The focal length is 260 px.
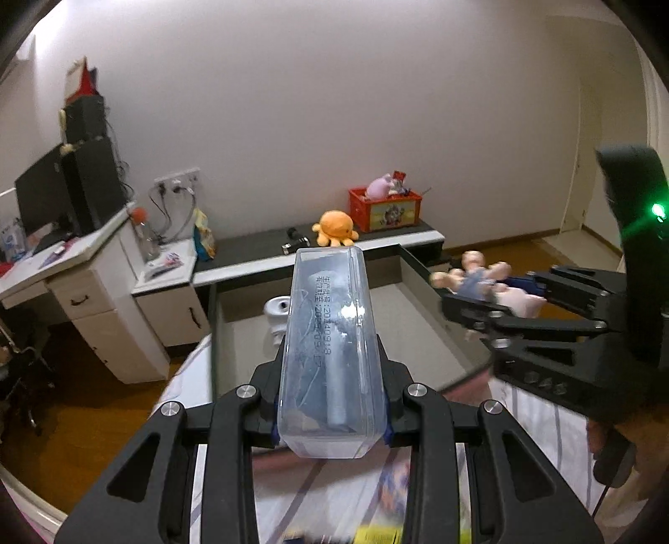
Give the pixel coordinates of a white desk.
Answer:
(92, 285)

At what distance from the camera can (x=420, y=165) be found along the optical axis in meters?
1.337

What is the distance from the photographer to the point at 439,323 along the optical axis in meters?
0.308

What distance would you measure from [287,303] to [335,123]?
1.121 metres

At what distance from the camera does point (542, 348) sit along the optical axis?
78 millimetres

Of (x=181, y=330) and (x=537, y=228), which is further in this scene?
(x=537, y=228)

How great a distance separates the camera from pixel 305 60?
0.876m

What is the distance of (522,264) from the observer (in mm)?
1678

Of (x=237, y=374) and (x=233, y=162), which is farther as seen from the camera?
(x=233, y=162)

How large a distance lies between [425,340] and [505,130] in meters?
1.919

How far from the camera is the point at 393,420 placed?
69 millimetres

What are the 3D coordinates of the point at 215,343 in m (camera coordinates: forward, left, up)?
(0.253, 0.122, -0.073)

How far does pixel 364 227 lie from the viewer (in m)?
1.225

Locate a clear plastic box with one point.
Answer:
(330, 356)

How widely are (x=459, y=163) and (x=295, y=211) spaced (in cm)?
108.9

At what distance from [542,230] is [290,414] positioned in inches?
121.23

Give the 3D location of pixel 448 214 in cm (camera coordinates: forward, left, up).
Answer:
(158.0, -80.9, 41.8)

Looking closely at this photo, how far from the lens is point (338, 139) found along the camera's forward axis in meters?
1.144

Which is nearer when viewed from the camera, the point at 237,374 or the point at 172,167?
the point at 237,374

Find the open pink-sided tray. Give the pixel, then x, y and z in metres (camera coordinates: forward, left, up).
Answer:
[426, 331], at (0.309, -0.126, -0.071)
